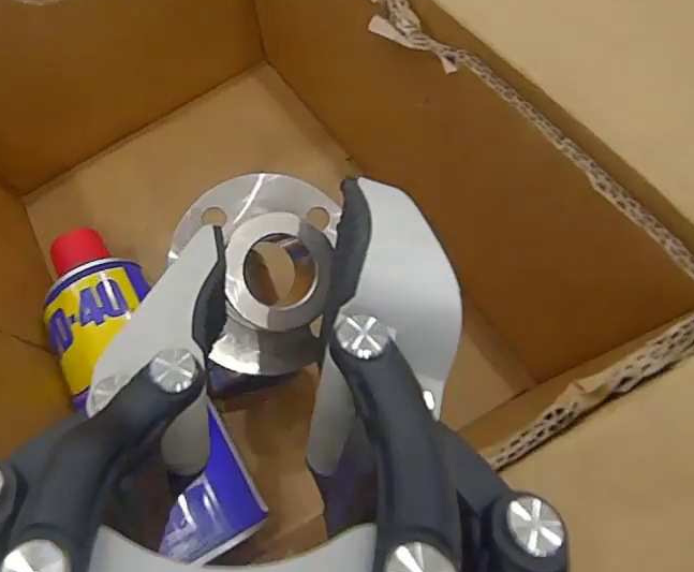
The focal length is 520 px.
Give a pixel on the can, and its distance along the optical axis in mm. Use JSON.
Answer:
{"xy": [94, 314], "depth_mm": 244}

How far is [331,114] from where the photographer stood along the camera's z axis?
328mm

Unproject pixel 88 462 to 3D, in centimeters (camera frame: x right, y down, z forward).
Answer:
(-3.6, 2.5, 6.8)

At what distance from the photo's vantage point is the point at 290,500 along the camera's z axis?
0.28 metres

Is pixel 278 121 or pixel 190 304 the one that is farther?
pixel 278 121

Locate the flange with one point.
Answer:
(268,270)

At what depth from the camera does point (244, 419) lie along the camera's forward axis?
0.962ft

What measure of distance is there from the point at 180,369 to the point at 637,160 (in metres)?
0.16

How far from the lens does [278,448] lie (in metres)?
0.29

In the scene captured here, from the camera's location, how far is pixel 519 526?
0.07 m

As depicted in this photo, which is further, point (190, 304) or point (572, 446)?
point (572, 446)

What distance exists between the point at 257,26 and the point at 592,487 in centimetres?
31.9

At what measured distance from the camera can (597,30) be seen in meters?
0.18

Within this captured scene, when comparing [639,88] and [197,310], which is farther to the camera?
[639,88]

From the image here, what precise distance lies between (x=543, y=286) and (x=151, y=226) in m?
0.24

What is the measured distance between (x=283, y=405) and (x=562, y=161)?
0.19 meters

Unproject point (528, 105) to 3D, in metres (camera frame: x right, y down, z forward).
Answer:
(0.064, -0.064, 0.189)

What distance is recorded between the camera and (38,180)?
12.63 inches

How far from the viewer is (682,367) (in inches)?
5.95
